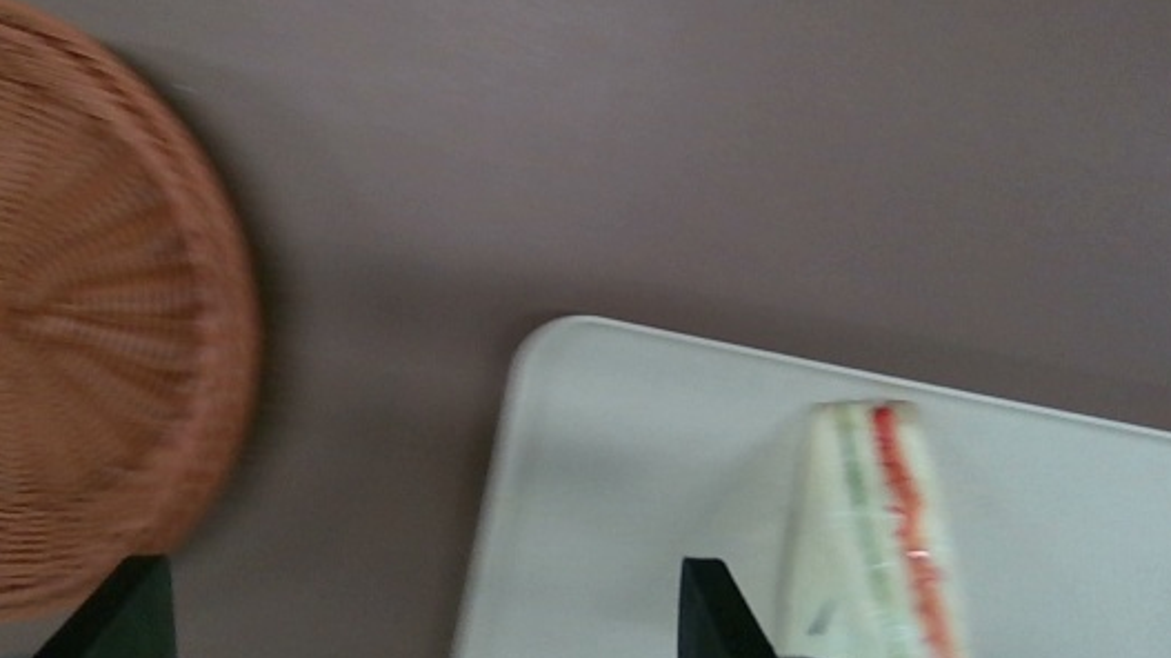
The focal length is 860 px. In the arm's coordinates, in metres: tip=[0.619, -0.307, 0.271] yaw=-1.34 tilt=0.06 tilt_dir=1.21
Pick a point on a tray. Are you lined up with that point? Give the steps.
Tray: pixel (625, 481)
Going straight down, the gripper lands at: (497, 328)
Offset right in the picture ~ 0.063 m
Offset up in the picture ~ -0.078 m
Picture right, in the arm's axes = (cos(yaw), sin(yaw)) = (cos(-1.34), sin(-1.34)) = (0.229, -0.973)
Picture up, in the arm's axes = (-sin(yaw), cos(yaw)) = (0.973, 0.229)
Move = offset right * picture right + offset up * picture up = 0.063 * (0.229, -0.973) + (-0.078) * (0.973, 0.229) = (-0.061, -0.079) m
New position = tip + move = (0.619, -0.307) + (-0.061, -0.079) = (0.558, -0.386) m
Length of the move = sqrt((-0.061)**2 + (-0.079)**2) = 0.100 m
Lined up (within 0.02 m)? 0.100 >= 0.02, so no
